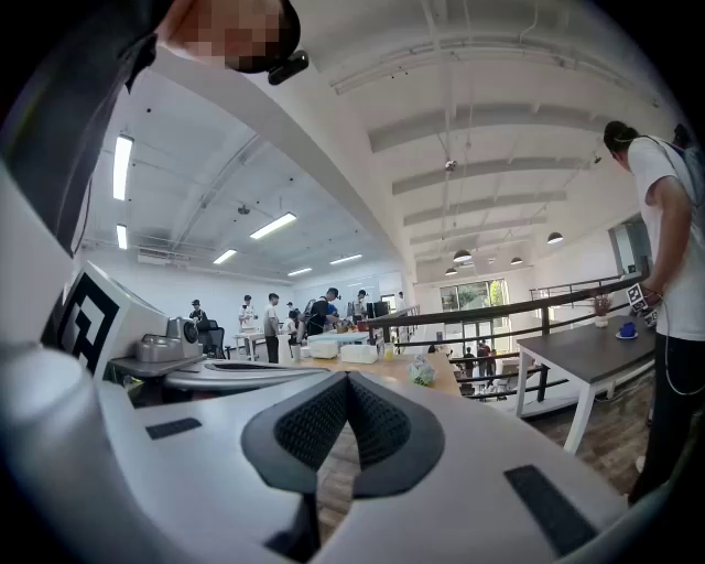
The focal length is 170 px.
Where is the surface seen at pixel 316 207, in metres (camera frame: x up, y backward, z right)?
(2.121, -3.979, -0.839)

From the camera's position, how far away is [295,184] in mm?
3066

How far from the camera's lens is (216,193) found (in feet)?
7.710

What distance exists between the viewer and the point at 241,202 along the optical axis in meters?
3.119

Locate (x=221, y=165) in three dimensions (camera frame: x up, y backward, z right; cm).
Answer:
(198.6, -189.3, -203.0)

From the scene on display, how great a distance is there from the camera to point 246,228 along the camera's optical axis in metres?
4.217

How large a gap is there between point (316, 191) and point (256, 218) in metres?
1.837

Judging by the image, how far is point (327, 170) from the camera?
3.829ft

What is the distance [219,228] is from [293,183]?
8.559 feet

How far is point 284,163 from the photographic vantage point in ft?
8.081

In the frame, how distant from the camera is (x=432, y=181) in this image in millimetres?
3145

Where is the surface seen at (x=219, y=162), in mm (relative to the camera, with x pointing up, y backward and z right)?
(1997, -1819, -2024)

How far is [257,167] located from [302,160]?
2244 mm

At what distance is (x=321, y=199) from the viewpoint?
3729 millimetres

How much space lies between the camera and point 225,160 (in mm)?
1821

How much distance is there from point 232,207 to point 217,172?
52.08 inches
